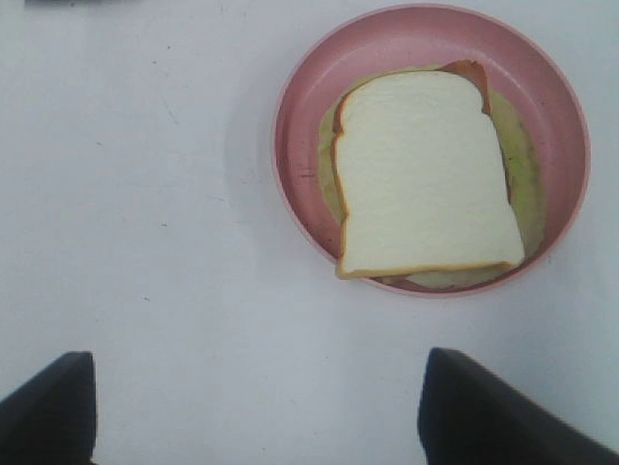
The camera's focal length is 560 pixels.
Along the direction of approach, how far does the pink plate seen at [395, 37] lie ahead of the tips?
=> About 330 mm
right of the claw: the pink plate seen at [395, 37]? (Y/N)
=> Y
